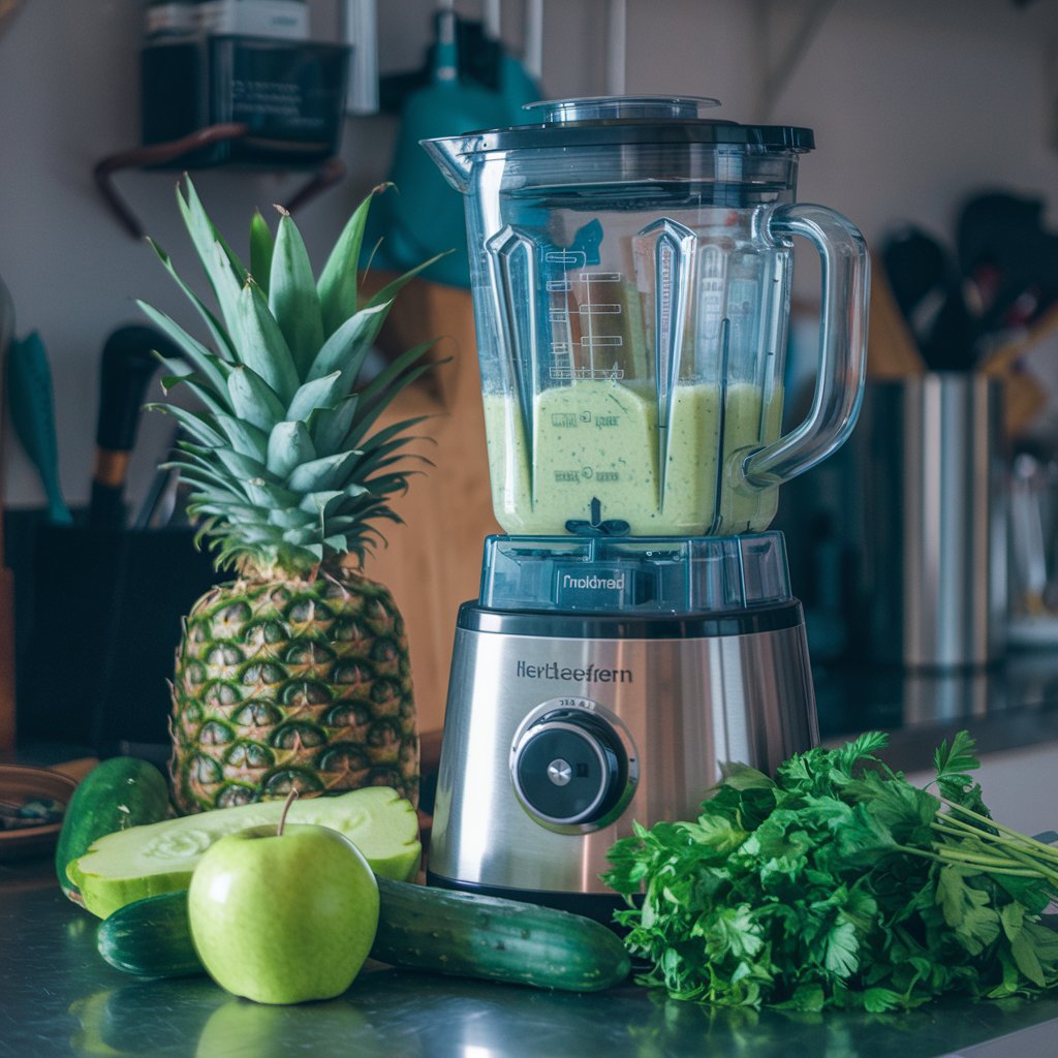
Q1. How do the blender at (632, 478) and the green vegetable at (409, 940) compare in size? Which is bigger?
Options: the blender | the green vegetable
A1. the blender

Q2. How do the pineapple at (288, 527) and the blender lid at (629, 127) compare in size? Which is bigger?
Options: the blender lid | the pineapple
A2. the pineapple

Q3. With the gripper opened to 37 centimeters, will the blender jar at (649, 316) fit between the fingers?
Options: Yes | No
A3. Yes

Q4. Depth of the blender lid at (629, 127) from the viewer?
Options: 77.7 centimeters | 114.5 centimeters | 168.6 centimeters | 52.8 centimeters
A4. 114.5 centimeters

